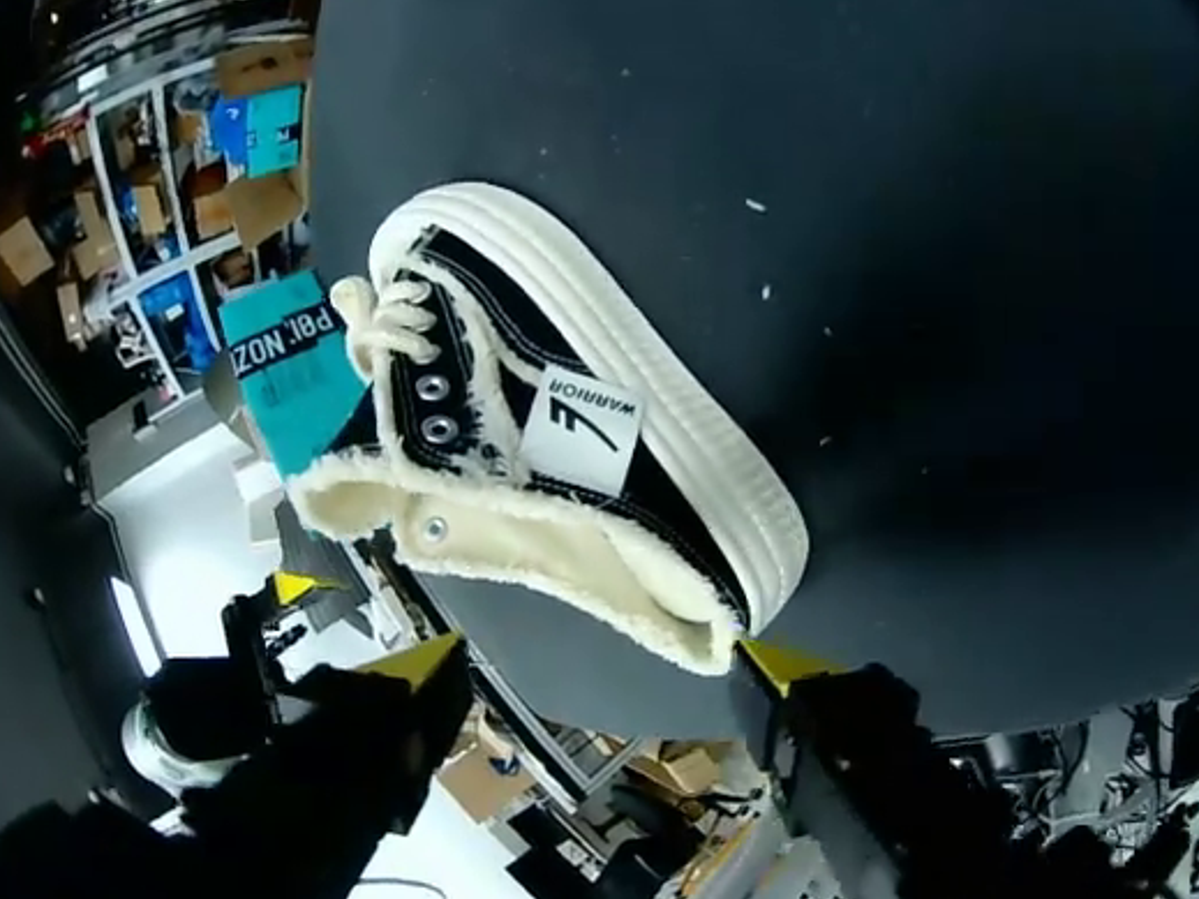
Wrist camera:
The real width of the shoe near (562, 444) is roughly 12.5 centimeters.
